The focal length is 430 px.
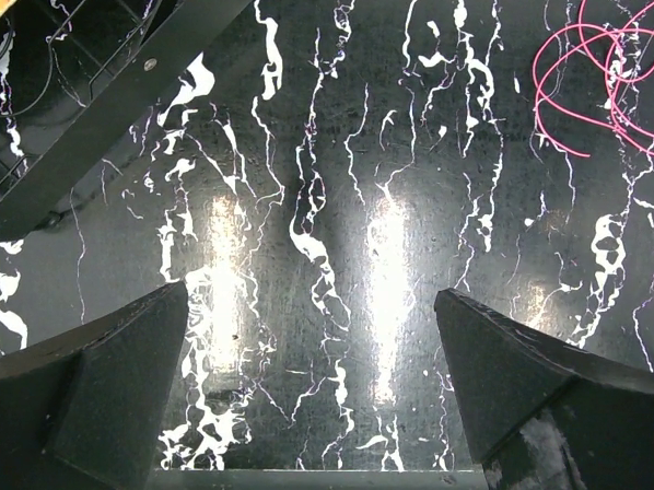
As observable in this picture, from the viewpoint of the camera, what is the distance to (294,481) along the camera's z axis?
1.085 feet

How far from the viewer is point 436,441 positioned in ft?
1.075

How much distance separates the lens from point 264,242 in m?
0.300

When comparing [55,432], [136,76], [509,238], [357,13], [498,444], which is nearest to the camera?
[55,432]

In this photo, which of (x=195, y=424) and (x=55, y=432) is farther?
(x=195, y=424)

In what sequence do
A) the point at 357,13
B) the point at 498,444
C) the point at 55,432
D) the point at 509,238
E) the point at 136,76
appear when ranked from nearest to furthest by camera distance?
the point at 55,432 → the point at 498,444 → the point at 136,76 → the point at 357,13 → the point at 509,238

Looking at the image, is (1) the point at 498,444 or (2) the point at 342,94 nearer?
(1) the point at 498,444

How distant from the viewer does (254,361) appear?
0.312 meters

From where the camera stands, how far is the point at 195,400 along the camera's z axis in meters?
0.315

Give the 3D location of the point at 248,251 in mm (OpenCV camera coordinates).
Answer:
(-55, 4, 301)

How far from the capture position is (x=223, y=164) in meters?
0.292

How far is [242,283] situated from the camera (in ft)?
0.996

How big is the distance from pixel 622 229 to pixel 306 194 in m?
0.231

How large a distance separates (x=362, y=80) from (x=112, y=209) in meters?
0.194

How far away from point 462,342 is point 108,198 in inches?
10.22

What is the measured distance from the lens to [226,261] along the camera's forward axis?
0.301 m

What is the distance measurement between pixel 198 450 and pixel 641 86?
1.357ft

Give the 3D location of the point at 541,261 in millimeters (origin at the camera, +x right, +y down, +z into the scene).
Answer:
(156, 12, 311)

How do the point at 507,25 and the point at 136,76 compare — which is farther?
the point at 507,25

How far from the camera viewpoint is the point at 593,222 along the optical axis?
30.9cm

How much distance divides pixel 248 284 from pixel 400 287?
0.109 meters

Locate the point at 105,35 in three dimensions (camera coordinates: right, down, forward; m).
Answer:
(-0.147, -0.139, 0.276)

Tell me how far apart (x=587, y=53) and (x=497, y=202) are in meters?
0.118
